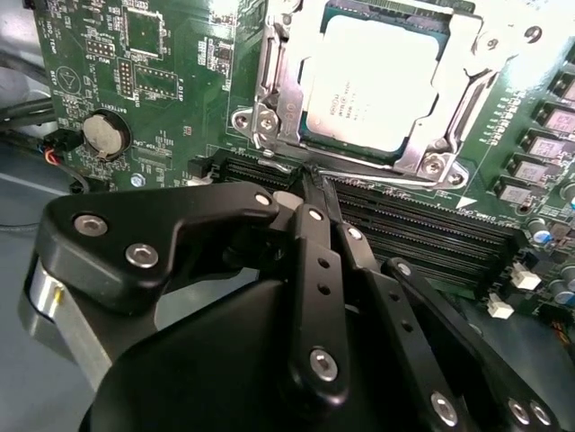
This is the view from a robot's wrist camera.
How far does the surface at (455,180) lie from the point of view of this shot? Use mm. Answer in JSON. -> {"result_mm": 151}
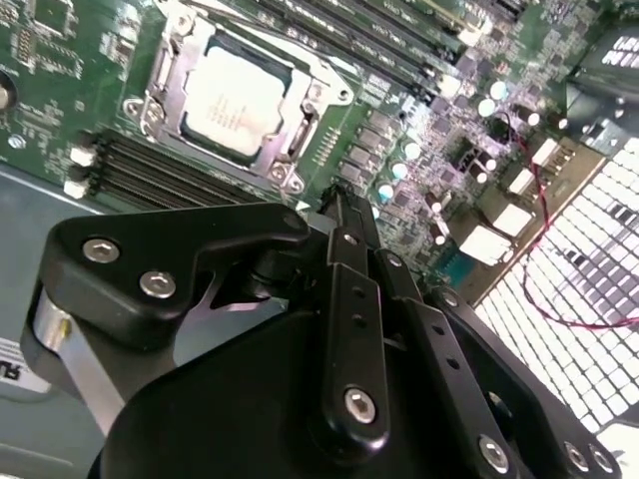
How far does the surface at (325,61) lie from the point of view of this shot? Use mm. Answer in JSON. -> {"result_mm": 192}
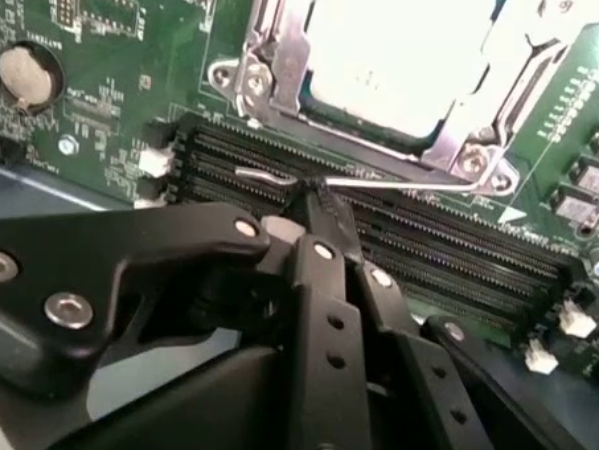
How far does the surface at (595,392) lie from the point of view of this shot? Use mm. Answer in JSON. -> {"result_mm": 202}
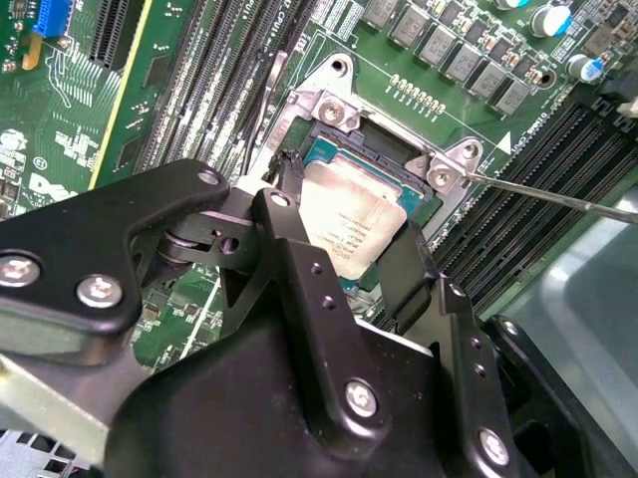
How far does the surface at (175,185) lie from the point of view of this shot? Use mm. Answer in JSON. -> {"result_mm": 97}
